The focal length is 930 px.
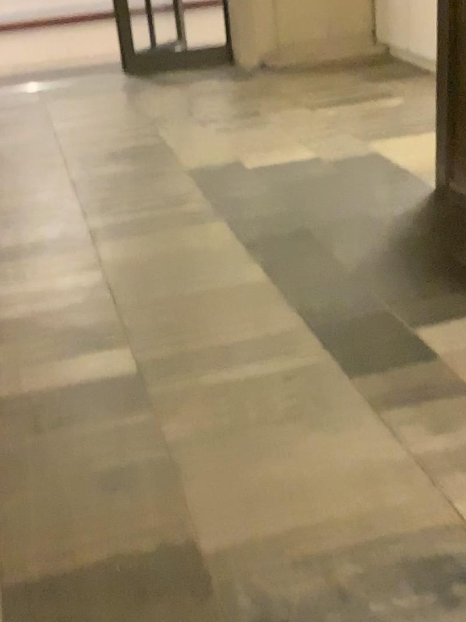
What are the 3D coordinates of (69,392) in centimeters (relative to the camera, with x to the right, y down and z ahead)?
(-50, 25, 289)

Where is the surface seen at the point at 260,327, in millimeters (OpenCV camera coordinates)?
(95, 56, 3157)

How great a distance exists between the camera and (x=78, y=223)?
425cm

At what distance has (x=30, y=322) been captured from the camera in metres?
3.40

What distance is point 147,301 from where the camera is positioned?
3431 millimetres

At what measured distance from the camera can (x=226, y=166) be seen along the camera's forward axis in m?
4.84

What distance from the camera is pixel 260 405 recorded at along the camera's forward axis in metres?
2.69

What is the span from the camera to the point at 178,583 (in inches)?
80.1

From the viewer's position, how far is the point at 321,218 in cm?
407

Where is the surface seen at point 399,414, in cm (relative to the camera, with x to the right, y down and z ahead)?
(47, 29, 260)

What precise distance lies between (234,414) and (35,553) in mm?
721

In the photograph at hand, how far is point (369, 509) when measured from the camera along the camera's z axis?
222 centimetres

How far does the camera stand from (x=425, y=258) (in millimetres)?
3599
